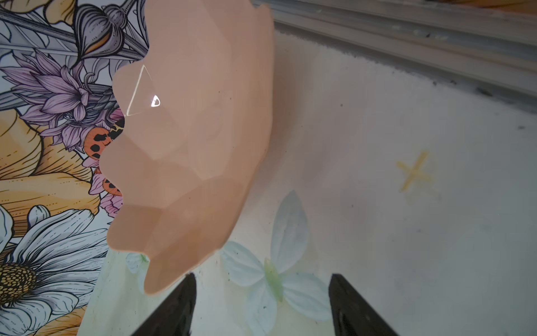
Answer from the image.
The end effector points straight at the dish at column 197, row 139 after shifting 76 millimeters left and 24 millimeters up.
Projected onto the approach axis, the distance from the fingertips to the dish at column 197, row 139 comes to 161 millimeters.
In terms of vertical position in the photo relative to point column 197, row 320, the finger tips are further up.
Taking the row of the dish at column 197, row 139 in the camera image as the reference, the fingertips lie below it.
